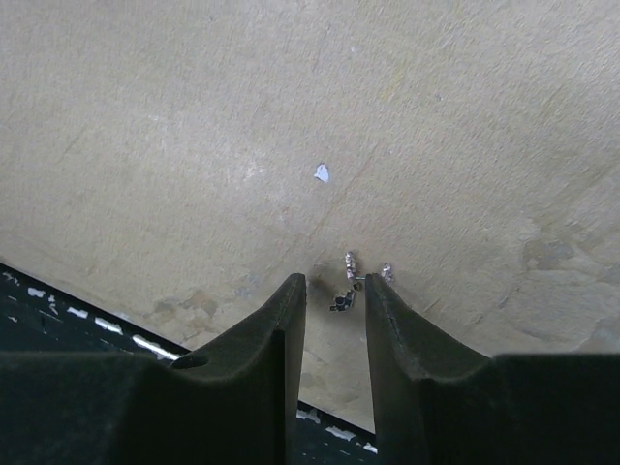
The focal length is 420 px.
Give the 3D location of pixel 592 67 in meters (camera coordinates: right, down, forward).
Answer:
(0.081, -0.047, 0.115)

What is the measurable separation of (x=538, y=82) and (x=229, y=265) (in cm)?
12.3

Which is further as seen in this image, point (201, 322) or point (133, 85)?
point (201, 322)

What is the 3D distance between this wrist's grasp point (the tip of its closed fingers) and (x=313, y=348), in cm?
3.7

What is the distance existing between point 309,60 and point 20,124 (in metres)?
0.116

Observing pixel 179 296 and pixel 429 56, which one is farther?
pixel 179 296

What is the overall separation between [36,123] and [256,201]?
90 millimetres

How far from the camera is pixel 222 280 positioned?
17.0cm

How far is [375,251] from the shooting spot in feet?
0.492

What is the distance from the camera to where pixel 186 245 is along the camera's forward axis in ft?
0.551

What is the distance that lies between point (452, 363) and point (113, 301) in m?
0.159

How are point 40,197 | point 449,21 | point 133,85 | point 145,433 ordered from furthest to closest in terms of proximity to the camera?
point 40,197, point 133,85, point 449,21, point 145,433

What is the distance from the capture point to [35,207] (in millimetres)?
179

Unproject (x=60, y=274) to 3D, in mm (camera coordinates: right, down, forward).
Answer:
(-108, 18, 189)

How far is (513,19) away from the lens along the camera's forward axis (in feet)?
0.381

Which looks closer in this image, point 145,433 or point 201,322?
point 145,433

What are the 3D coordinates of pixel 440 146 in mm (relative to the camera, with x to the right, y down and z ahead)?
(42, -27, 133)

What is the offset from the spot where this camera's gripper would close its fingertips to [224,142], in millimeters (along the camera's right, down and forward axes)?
(-39, -49, 1)

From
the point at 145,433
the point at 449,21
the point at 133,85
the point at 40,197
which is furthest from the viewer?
the point at 40,197

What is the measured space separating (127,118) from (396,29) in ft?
0.323

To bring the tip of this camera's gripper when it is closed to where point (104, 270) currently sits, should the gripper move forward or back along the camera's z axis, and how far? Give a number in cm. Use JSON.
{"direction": "forward", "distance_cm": 3.3}

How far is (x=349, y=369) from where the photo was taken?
0.170 m

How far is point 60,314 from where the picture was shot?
19.2cm

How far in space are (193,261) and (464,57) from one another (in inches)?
4.77

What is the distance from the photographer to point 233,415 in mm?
52

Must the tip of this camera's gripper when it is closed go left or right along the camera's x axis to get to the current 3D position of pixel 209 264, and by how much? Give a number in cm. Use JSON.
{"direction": "left", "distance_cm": 4.8}

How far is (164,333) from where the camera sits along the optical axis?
0.186 m
